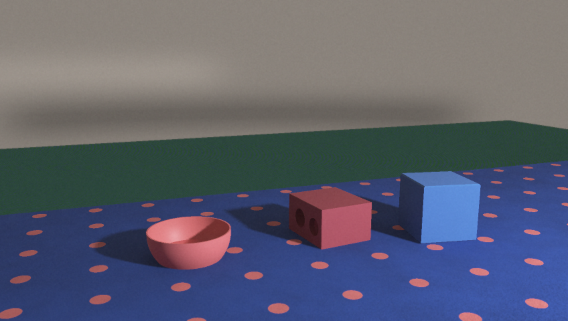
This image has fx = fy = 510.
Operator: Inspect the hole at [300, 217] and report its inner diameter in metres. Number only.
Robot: 0.02
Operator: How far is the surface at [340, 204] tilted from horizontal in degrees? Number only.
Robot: 2
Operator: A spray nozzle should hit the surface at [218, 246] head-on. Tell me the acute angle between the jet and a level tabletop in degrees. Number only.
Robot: 9
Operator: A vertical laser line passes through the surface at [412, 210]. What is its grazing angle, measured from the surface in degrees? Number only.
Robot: 0
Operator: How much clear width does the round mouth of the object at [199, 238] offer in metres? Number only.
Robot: 0.07
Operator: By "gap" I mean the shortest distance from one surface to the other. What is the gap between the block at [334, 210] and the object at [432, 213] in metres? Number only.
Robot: 0.04
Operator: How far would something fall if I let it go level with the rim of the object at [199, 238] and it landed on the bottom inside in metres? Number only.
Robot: 0.02
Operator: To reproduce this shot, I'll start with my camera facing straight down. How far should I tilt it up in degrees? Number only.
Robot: 78
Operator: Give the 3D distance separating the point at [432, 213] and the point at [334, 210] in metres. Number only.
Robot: 0.09
